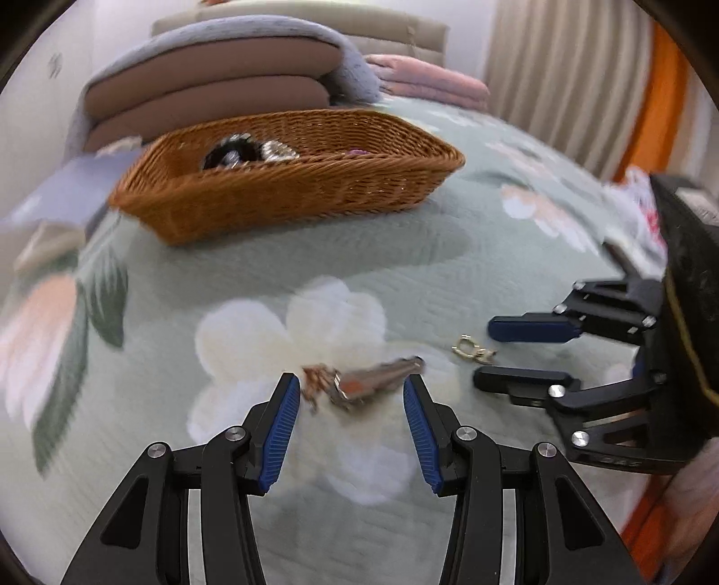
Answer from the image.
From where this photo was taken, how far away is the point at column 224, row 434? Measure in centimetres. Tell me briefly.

The camera sees the point at column 224, row 434 at a depth of 7 cm.

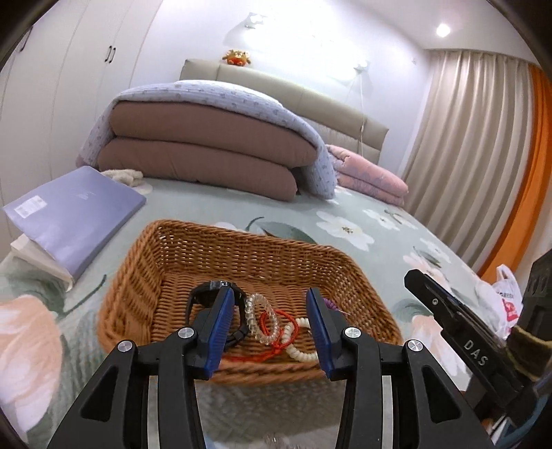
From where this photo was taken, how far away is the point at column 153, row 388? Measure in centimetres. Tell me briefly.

The camera sees the point at column 153, row 388 at a depth of 13 cm.

